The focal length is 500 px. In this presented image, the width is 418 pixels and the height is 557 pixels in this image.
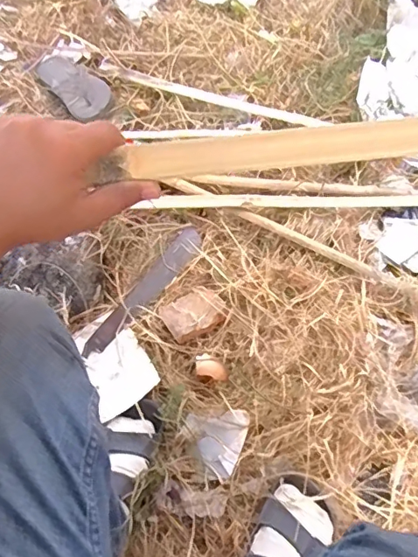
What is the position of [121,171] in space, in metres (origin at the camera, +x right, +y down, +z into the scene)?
(-0.068, -0.084, 0.389)

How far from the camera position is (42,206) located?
0.361 m

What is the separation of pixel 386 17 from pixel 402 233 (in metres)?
0.597

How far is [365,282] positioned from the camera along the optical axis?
2.718 feet

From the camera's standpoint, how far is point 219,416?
73.5cm

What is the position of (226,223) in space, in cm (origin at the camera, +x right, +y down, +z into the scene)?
(3.3, -10.1, 91.0)

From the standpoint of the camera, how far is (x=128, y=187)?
15.08 inches

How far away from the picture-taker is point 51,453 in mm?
405

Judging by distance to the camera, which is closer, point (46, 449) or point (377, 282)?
point (46, 449)

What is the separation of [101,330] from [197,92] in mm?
593

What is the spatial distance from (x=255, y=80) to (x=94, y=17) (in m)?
0.460

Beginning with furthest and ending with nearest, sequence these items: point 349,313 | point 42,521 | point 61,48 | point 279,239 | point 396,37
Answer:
point 61,48 > point 396,37 > point 279,239 > point 349,313 > point 42,521

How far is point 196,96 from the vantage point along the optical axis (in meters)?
1.109

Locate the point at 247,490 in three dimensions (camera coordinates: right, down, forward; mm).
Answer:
(53, 293, 703)

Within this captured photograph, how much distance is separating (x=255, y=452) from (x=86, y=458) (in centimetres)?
34.1

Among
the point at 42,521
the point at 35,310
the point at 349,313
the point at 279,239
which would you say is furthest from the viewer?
the point at 279,239

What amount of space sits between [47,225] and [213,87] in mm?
864

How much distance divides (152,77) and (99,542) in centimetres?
99.8

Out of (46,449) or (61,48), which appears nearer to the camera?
(46,449)

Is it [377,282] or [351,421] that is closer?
[351,421]

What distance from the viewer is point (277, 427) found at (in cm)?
73.4

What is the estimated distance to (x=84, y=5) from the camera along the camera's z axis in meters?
1.262

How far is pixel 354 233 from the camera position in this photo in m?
0.882
